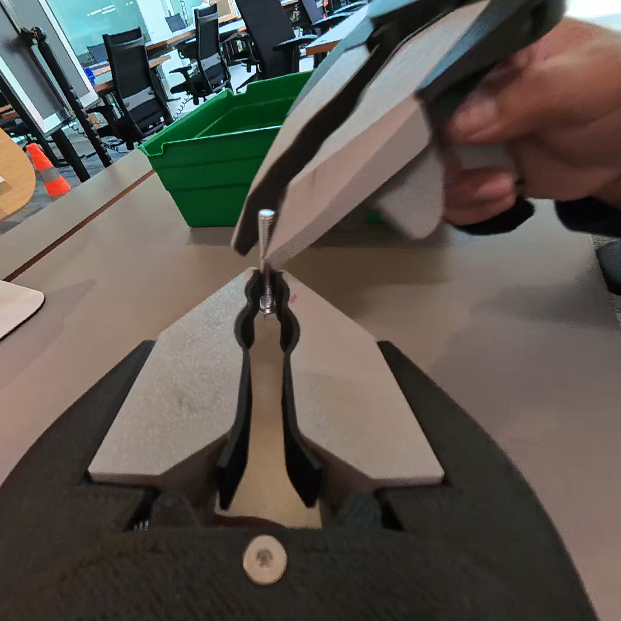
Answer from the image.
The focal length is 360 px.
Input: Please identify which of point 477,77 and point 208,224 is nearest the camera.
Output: point 477,77
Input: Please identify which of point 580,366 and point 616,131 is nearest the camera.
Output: point 616,131
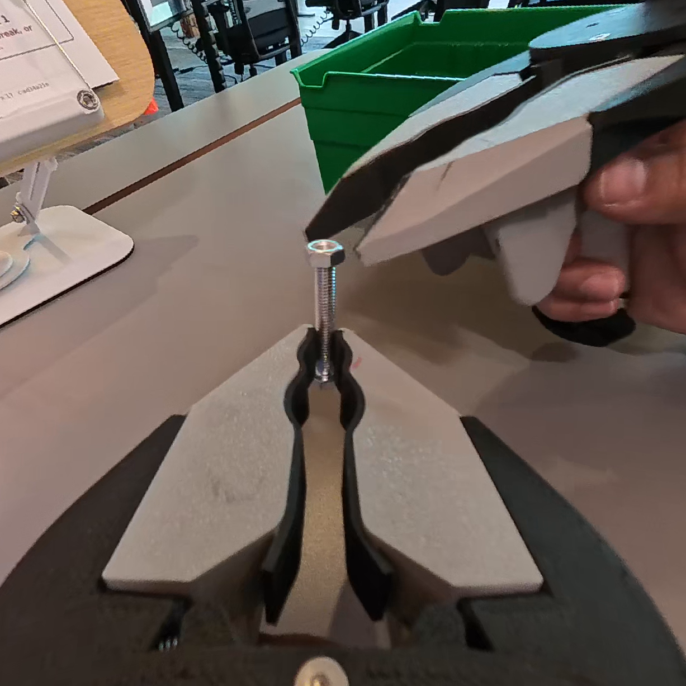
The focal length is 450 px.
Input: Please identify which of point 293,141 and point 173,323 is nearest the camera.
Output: point 173,323
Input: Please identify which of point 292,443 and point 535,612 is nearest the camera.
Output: point 535,612
